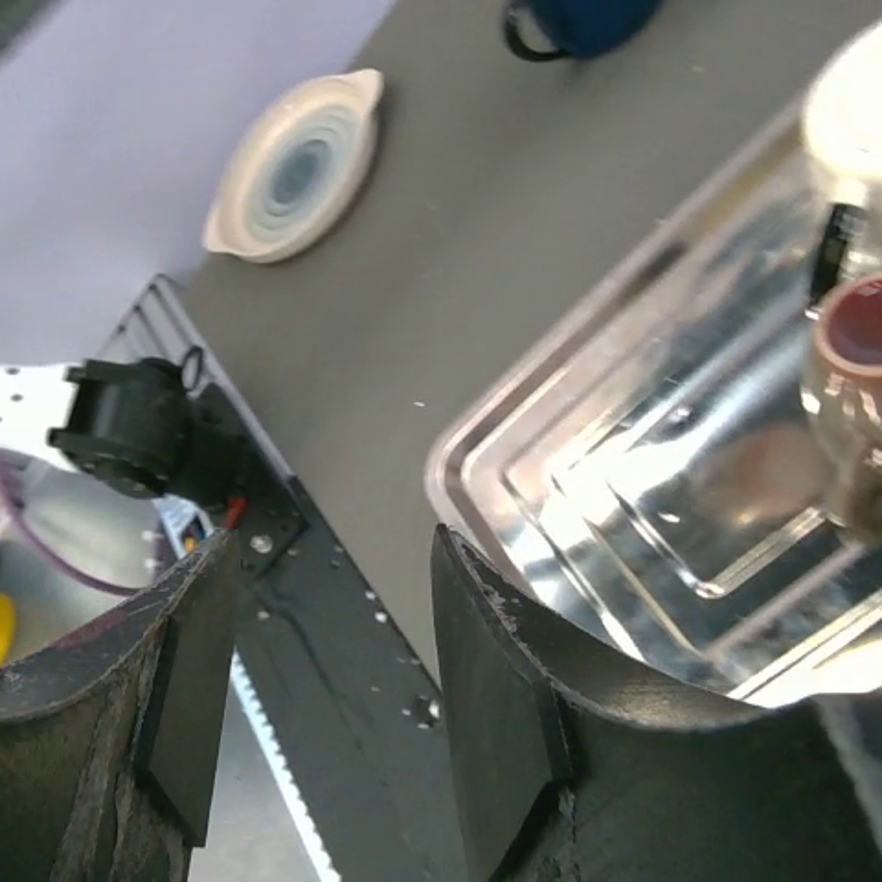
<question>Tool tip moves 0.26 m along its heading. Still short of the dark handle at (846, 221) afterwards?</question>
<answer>No</answer>
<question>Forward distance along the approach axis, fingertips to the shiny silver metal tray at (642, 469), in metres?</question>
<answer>0.155</answer>
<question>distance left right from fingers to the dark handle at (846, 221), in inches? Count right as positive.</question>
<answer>8.0</answer>
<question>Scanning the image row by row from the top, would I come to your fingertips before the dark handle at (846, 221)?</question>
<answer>No</answer>
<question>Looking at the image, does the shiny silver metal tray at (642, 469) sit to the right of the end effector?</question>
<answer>Yes</answer>
